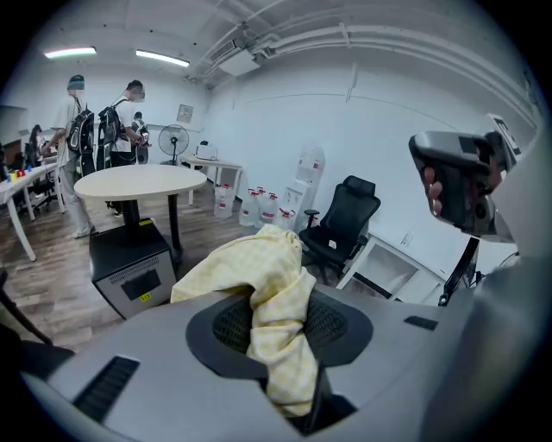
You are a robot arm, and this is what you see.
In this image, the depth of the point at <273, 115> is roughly 2.14 m.
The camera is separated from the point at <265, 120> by 2.28 m.
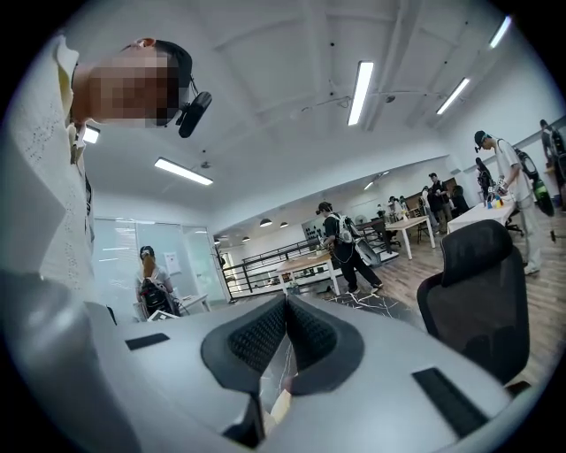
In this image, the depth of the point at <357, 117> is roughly 1.84 m.
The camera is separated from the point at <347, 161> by 3.23 m.
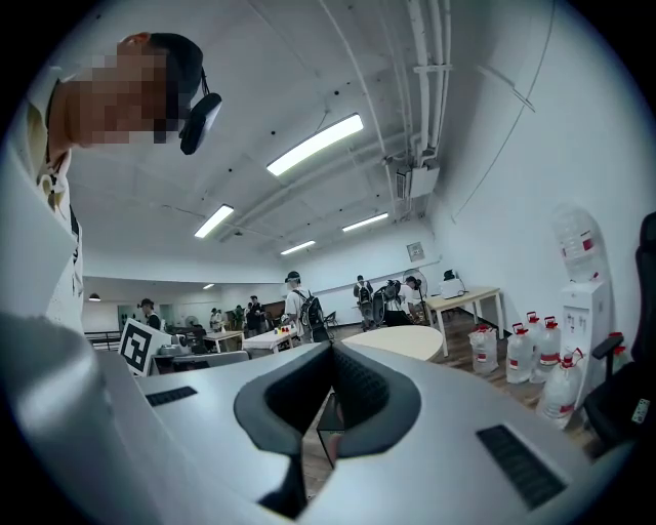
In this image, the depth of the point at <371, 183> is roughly 3.66 m.
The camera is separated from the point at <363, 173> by 3.26 m.
